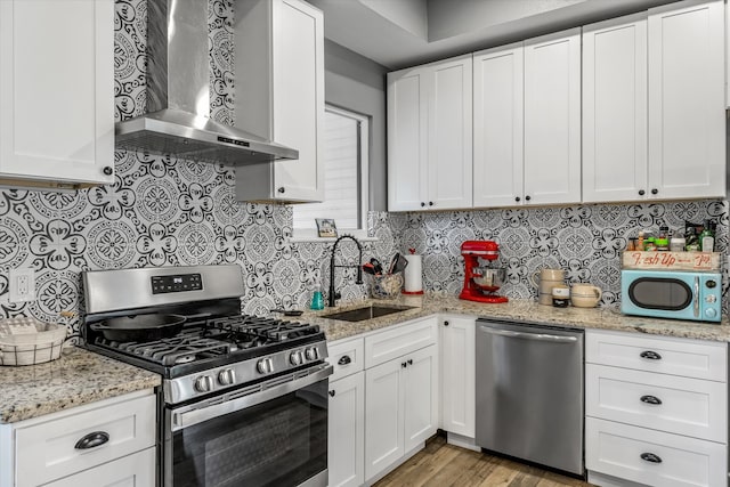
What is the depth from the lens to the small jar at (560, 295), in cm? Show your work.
Opposite edges: (560, 285), (560, 307)
True size across the view ~ 13.4 cm
Apparent size = 307 - 285 = 22 px
Focal length ~ 500 px
Depth = focal length * true size / apparent size = 500 * 13.4 / 22 = 304.5 cm
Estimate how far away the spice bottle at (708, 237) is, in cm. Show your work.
Opposite edges: (708, 219), (707, 252)
True size across the view ~ 17.4 cm
Apparent size = sqrt((708 - 707)**2 + (252 - 219)**2) = 33 px
Depth = focal length * true size / apparent size = 500 * 17.4 / 33 = 263.6 cm
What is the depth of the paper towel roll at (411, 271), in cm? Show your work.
Opposite edges: (413, 253), (413, 294)
True size across the view ~ 30.2 cm
Apparent size = 294 - 253 = 41 px
Depth = focal length * true size / apparent size = 500 * 30.2 / 41 = 368.3 cm
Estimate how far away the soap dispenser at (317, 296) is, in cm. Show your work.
Opposite edges: (317, 282), (317, 310)
True size across the view ~ 16.3 cm
Apparent size = 310 - 282 = 28 px
Depth = focal length * true size / apparent size = 500 * 16.3 / 28 = 291.1 cm
